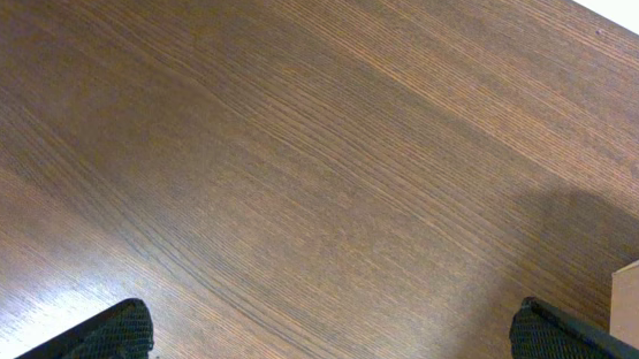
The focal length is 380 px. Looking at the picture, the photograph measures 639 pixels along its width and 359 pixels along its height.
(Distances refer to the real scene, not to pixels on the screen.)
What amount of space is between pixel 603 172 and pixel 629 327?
0.14m

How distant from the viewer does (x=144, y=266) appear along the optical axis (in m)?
0.38

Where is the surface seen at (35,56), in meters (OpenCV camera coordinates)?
(-0.296, -0.128, 0.404)

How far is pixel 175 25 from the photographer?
0.39m

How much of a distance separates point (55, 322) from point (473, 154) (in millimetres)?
447

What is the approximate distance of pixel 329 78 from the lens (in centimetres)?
36.5

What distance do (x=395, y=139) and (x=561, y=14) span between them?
7.74 inches

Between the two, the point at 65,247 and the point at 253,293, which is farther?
the point at 65,247

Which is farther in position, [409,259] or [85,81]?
[85,81]

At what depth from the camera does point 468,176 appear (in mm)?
344

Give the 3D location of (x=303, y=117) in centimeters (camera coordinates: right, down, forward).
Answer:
(-1.5, -6.0, 36.6)

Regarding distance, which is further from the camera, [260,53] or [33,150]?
[33,150]

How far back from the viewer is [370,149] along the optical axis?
357 mm

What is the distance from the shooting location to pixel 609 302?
12.75 inches

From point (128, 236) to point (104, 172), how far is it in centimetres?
7.0

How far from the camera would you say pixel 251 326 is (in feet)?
1.19

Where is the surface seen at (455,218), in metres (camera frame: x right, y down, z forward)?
(0.128, 0.036, 0.344)

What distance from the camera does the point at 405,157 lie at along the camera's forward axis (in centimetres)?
35.2

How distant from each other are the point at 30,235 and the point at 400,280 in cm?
37.7

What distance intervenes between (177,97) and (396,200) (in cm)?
24.0

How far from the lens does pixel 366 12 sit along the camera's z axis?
14.32 inches
